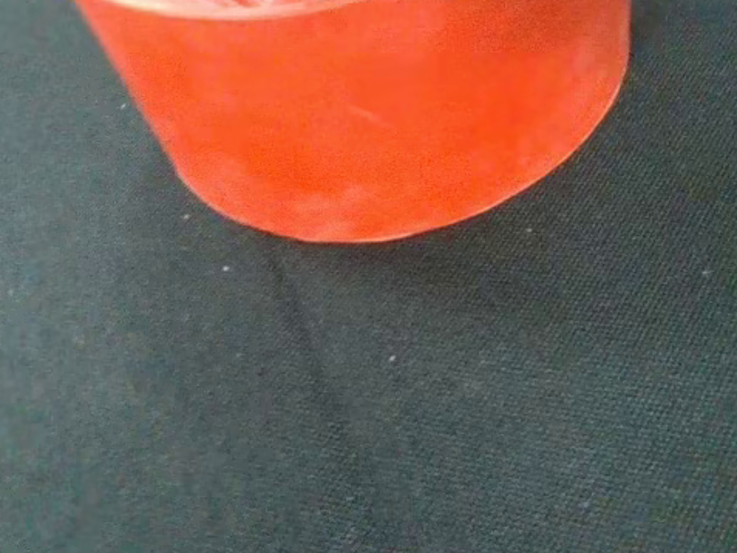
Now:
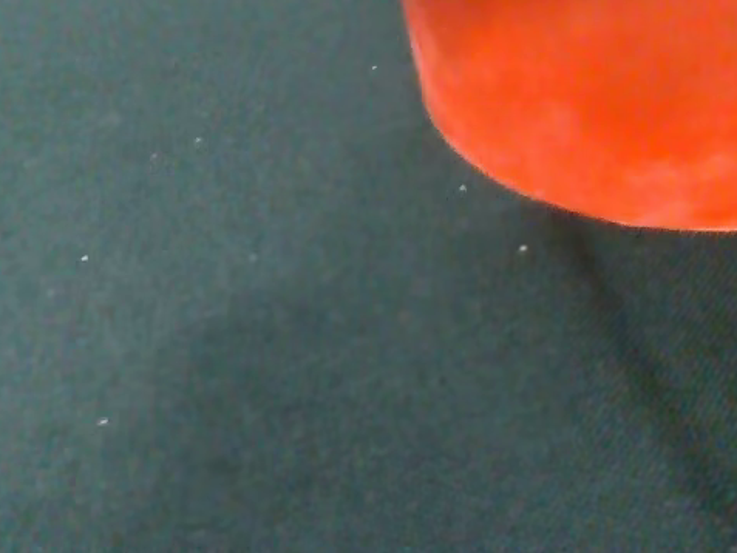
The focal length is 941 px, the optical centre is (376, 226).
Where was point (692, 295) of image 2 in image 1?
[349, 297]
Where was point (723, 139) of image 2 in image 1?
[349, 178]
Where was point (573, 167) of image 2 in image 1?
[255, 200]
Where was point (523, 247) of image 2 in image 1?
[225, 268]
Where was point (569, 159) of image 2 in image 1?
[249, 195]
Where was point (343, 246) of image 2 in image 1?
[87, 275]
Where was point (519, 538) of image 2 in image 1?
[198, 508]
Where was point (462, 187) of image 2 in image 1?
[186, 216]
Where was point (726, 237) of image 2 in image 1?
[381, 244]
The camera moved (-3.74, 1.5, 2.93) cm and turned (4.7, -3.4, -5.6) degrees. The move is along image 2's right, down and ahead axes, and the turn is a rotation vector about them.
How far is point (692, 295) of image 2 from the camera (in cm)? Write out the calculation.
Match in image 1: (349, 297)
Lens distortion: small
With the camera's turn undone = (349, 297) rotated by (-4.7, 3.4, 5.6) degrees = (394, 375)
Parallax in x = 394 - 692 = -298 px
Pixels from centre = 394 - 376 = 18 px
Depth = (focal length · move right - pixels from centre · move ahead) / parallax = (941 · (-3.74) - 18 · 2.93) / (-298) = (-3519.34 - 52.74) / (-298) = -3572.08 / (-298) = 12.0 cm
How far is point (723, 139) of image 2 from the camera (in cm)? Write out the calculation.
Match in image 1: (349, 178)
Lens distortion: small
With the camera's turn undone = (349, 178) rotated by (-4.7, 3.4, 5.6) degrees = (406, 255)
Parallax in x = 406 - 723 = -317 px
Pixels from centre = 406 - 376 = 30 px
Depth = (focal length · move right - pixels from centre · move ahead) / parallax = (941 · (-3.74) - 30 · 2.93) / (-317) = (-3519.34 - 87.9) / (-317) = -3607.24 / (-317) = 11.4 cm
